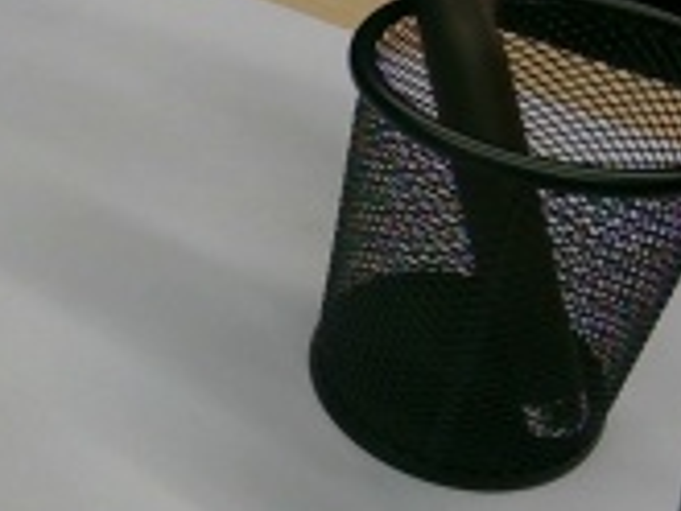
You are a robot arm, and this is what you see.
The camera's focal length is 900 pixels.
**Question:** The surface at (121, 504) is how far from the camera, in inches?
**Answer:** 8.5 in

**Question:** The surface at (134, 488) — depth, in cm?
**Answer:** 22.0 cm

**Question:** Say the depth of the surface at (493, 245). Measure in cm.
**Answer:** 19.3 cm

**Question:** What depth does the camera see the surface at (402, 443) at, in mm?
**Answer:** 235 mm

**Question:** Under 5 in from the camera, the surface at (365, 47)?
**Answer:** no

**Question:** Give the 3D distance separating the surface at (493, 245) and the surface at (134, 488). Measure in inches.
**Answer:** 4.1 in

